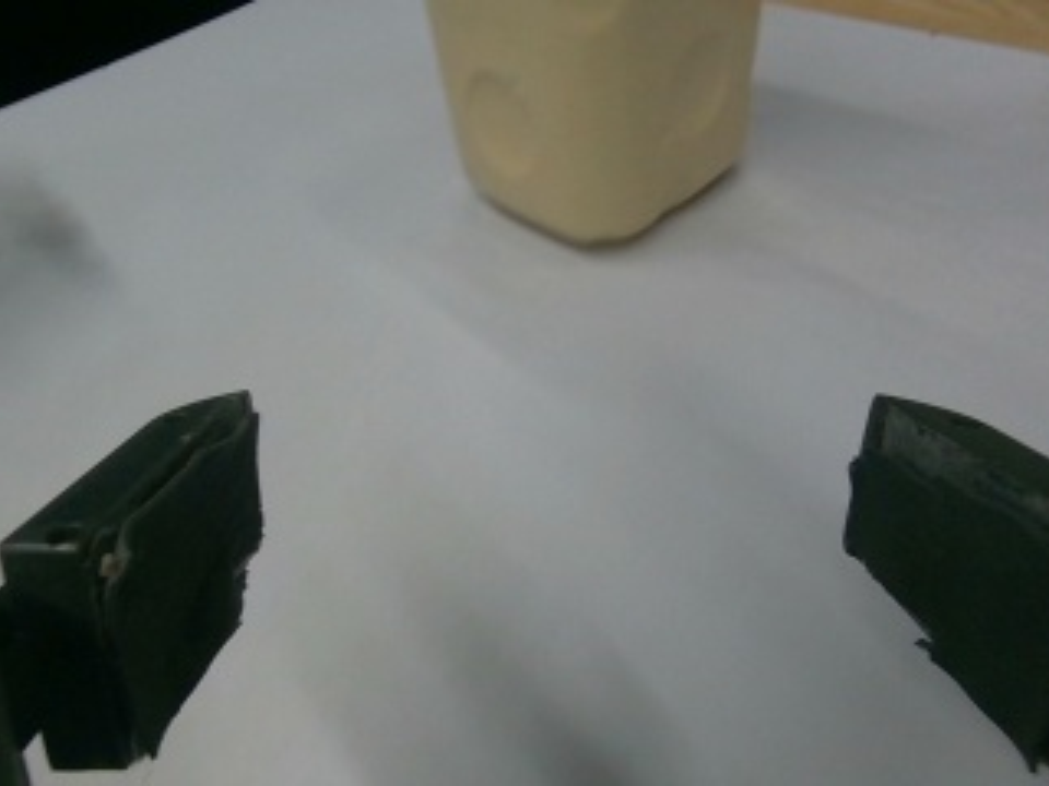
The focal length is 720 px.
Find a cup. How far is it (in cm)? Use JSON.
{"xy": [591, 106], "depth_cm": 19.5}
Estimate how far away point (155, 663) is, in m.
0.07
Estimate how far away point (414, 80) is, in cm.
35.8
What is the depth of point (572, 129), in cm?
20.1
